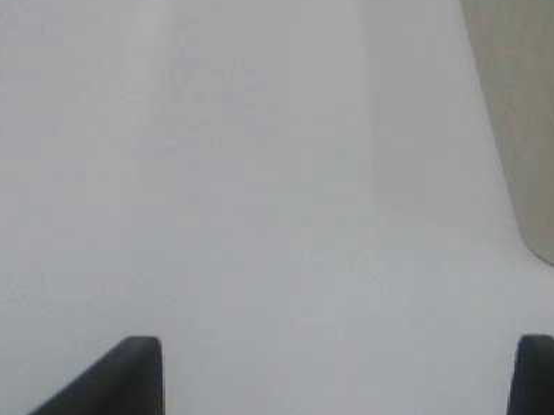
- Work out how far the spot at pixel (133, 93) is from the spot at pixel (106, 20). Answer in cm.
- Close to 9.5 centimetres.
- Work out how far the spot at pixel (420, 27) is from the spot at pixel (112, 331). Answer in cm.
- Close to 32.6 centimetres.
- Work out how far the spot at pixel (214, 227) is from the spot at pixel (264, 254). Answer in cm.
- Close to 3.9 centimetres.
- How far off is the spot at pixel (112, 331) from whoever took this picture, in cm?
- 40.1 centimetres from the camera.
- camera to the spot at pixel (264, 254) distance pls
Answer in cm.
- Somewhere near 42.3 centimetres.
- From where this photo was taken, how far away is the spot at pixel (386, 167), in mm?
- Its depth is about 459 millimetres.
